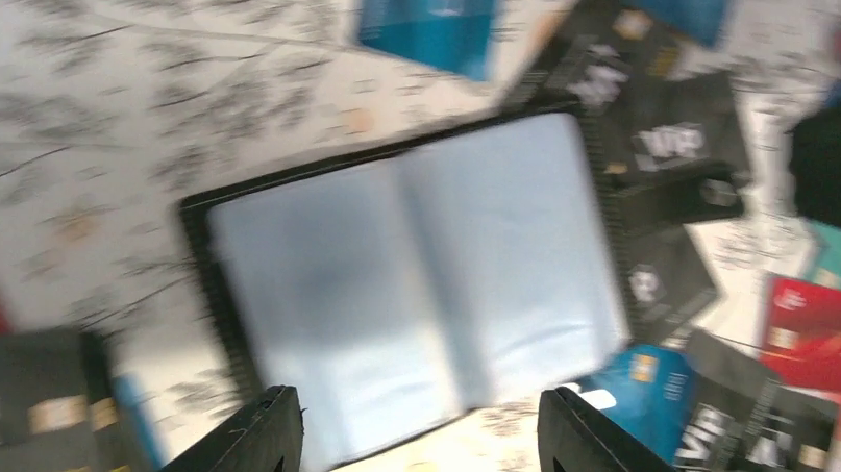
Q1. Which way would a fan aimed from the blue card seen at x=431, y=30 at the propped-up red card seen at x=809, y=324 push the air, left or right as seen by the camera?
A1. right

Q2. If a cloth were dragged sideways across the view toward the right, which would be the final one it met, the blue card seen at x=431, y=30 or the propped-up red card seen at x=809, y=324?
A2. the propped-up red card

